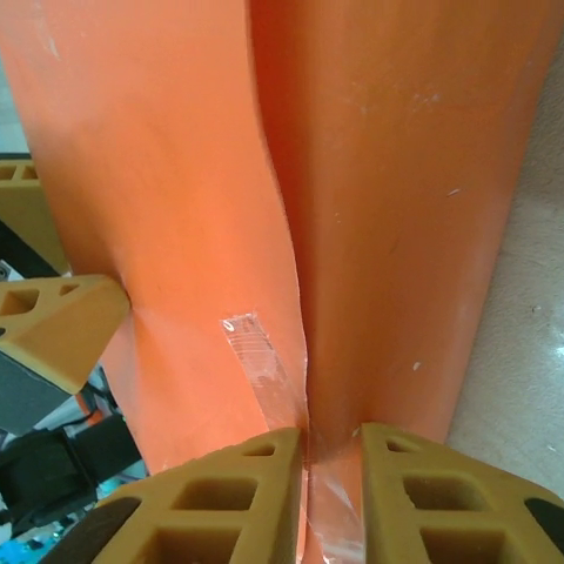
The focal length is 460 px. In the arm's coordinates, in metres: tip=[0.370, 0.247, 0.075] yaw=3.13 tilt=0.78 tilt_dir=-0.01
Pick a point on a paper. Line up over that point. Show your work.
Paper: at (403, 176)
Where the gripper would land: (336, 443)
Error right in the image ≈ 0.006 m
Error up in the image ≈ 0.055 m
Image right, in the arm's axes = (cos(yaw), sin(yaw)) = (cos(3.13), sin(3.13)) = (-1.000, 0.012)
Image up, in the arm's axes = (-sin(yaw), cos(yaw)) = (-0.012, -1.000)
Move = error right × image right + error up × image up = 0.006 × (-1.000, 0.012) + 0.055 × (-0.012, -1.000) = (-0.007, -0.055) m
Goal = tip + move = (0.370, 0.247) + (-0.007, -0.055) = (0.363, 0.192) m
Length of the move = √((-0.007)² + (-0.055)²) = 0.055 m
Lined up to begin with (within 0.02 m)? 0.055 ≥ 0.02, so no
